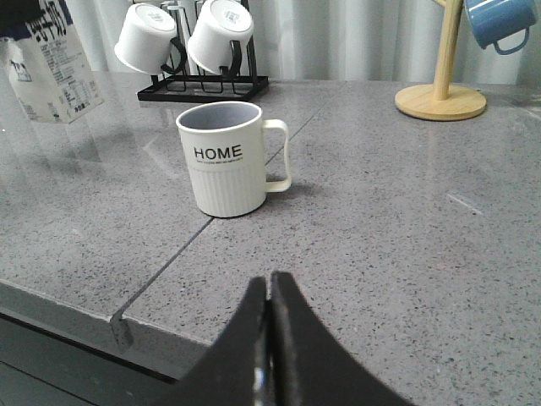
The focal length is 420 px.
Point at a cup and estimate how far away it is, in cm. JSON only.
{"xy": [222, 139], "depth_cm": 37.2}
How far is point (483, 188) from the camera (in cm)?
42.8
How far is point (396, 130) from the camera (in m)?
0.570
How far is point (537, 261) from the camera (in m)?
0.329
